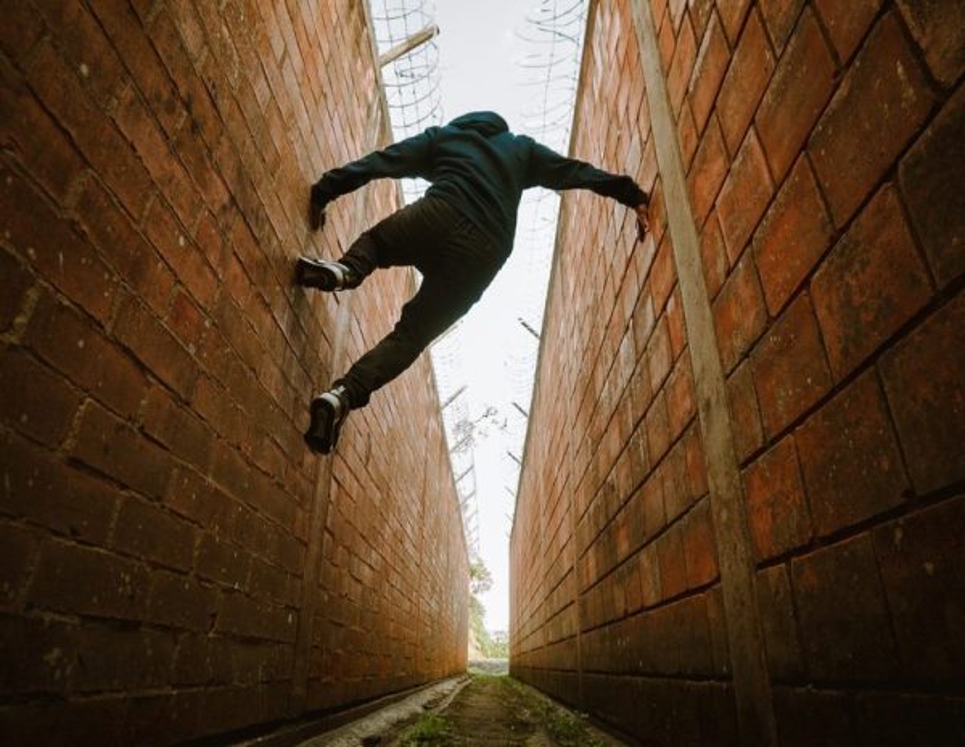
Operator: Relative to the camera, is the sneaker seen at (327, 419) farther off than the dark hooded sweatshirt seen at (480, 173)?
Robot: No
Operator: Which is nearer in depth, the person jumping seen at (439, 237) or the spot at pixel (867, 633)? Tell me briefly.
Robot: The spot at pixel (867, 633), by the look of it.
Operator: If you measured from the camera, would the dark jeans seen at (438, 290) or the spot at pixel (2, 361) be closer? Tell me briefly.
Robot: The closer one is the spot at pixel (2, 361).
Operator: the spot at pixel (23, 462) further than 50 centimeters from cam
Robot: Yes
